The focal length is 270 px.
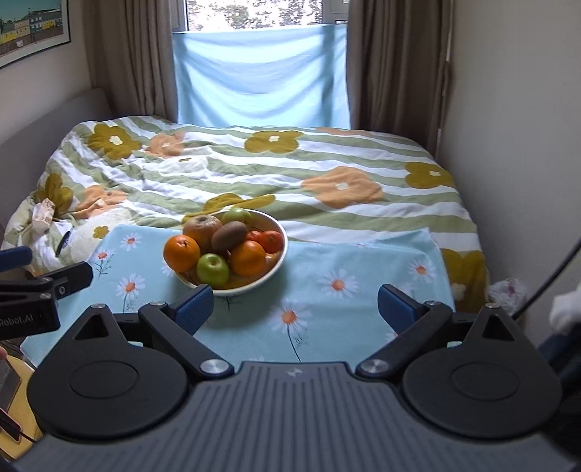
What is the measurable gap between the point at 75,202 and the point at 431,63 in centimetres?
187.8

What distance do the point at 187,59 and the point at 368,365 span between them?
6.280 ft

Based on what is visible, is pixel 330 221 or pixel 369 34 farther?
pixel 369 34

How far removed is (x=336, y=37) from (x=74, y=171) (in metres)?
1.59

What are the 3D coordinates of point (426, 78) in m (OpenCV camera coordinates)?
(0.746, -0.859, 1.178)

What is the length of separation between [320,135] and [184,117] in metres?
1.05

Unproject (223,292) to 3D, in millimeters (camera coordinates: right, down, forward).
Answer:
(-98, 83, 388)

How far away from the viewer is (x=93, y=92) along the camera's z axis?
1265mm

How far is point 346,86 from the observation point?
4.494ft

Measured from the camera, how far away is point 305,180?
1.02m

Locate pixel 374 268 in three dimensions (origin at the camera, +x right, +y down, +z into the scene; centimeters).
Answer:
(14.6, 5.7, 45.6)

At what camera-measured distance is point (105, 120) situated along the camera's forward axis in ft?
4.67

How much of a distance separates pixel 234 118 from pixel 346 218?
1.22 metres

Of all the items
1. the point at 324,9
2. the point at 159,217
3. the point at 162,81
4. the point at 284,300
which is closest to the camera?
the point at 284,300

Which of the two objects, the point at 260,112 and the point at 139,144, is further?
the point at 260,112

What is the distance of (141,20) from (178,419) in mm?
1874

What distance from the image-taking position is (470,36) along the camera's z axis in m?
0.78

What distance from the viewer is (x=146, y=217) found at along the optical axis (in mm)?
878

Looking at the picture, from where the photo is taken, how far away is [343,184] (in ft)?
3.19

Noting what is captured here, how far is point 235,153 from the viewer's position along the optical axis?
1.19m

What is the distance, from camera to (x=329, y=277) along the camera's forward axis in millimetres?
447

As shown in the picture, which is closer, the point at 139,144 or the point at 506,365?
the point at 506,365

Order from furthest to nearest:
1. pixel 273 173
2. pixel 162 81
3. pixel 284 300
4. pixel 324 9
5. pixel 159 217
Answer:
pixel 162 81, pixel 324 9, pixel 273 173, pixel 159 217, pixel 284 300
